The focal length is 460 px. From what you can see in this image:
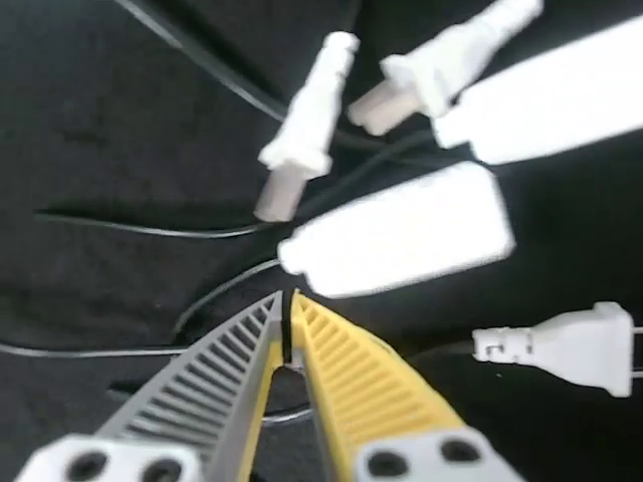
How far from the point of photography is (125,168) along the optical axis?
14.9cm

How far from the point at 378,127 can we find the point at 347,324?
0.174 feet

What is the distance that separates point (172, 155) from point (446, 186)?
0.086m

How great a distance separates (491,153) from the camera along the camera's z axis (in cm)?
11.2

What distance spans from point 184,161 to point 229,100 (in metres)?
0.024

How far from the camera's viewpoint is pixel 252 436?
96 mm

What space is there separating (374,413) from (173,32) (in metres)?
0.122

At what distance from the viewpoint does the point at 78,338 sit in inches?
6.33

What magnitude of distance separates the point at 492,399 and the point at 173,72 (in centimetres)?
14.1

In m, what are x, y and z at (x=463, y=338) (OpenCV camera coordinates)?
(0.047, 0.032, 0.140)

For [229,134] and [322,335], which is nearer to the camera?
[322,335]

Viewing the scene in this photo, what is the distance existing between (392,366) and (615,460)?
9.5 cm

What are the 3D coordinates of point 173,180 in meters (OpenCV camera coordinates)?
(-0.044, -0.018, 0.147)

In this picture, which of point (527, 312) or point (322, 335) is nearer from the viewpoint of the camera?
point (322, 335)

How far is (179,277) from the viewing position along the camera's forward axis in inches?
5.96

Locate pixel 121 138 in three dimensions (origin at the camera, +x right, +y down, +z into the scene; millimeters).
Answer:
(-61, -31, 148)

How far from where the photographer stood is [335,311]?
0.477ft

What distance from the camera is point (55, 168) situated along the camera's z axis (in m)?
0.152

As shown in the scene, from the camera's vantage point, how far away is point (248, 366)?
9.8 centimetres

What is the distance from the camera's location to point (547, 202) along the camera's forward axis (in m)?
0.131

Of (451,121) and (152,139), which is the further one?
(152,139)
